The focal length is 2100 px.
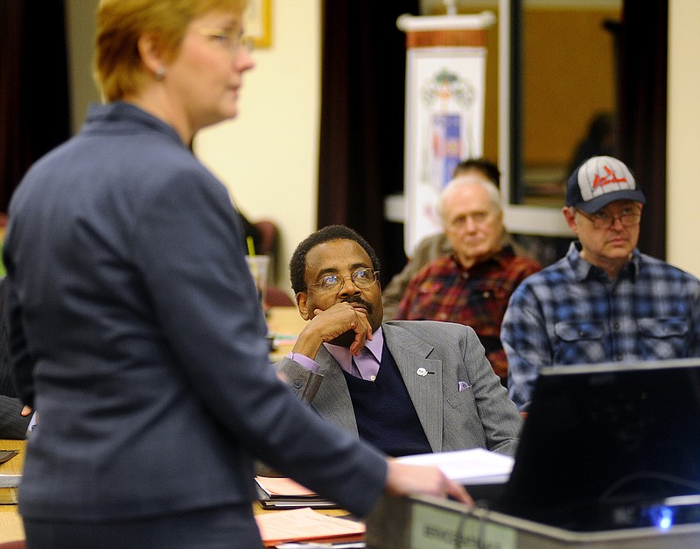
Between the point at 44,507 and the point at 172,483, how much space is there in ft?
0.50

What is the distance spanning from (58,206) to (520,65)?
381 inches

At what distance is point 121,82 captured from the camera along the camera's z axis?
8.40 ft

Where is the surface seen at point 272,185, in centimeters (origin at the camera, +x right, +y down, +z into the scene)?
(-54, -63, 1474)

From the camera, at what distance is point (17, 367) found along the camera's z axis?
280 centimetres

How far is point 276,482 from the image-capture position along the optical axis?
414cm

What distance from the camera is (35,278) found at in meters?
2.45

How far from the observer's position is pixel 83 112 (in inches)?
685

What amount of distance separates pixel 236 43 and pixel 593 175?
4026 millimetres

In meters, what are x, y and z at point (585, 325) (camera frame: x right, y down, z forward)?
(0.72, 0.15, 6.41)

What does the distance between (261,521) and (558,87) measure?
9155 mm

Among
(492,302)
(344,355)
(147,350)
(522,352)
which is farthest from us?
(492,302)

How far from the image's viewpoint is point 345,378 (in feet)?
15.0

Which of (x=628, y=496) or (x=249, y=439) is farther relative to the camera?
(x=628, y=496)

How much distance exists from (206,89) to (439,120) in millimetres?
8783

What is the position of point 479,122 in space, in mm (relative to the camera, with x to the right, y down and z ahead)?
(680, -802, 11078)

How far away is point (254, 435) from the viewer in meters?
2.39

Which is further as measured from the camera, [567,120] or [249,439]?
[567,120]

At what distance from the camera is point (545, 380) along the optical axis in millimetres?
2607

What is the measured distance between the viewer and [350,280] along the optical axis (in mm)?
4758

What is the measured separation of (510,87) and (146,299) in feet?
31.7

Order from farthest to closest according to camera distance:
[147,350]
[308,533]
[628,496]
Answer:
[308,533], [628,496], [147,350]

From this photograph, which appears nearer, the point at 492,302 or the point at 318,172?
the point at 492,302
